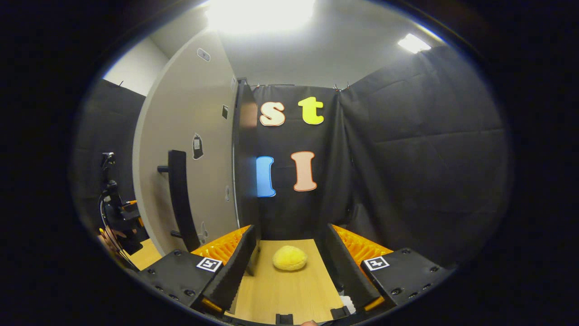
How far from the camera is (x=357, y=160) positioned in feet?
2.659

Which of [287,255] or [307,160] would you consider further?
[307,160]

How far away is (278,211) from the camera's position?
3.004 feet

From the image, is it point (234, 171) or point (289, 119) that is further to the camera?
point (289, 119)

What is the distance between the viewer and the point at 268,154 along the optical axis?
912mm

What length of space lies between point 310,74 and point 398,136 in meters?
0.958

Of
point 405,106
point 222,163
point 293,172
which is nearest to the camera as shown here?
point 222,163

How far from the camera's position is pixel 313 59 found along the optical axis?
101.8 cm

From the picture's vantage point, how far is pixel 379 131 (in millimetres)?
650

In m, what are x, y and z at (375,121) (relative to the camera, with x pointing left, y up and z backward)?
(-0.472, 0.285, -0.664)

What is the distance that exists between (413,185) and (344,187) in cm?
46.0

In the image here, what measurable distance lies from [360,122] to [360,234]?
780mm

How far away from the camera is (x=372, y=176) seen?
71.2 cm

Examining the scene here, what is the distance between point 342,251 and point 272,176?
839 millimetres

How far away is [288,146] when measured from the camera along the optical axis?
0.929 metres

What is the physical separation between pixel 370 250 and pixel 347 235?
0.034 m

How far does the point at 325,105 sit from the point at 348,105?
17.6 centimetres

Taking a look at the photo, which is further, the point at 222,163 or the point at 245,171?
the point at 245,171

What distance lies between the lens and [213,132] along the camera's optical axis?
0.274m

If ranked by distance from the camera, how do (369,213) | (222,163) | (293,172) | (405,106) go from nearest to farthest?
1. (222,163)
2. (405,106)
3. (369,213)
4. (293,172)

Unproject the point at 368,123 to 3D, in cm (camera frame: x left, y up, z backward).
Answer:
(-45.1, 28.3, -71.5)

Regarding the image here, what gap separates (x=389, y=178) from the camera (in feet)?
1.980

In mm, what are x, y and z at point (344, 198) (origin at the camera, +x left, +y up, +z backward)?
(-353, -238, -871)
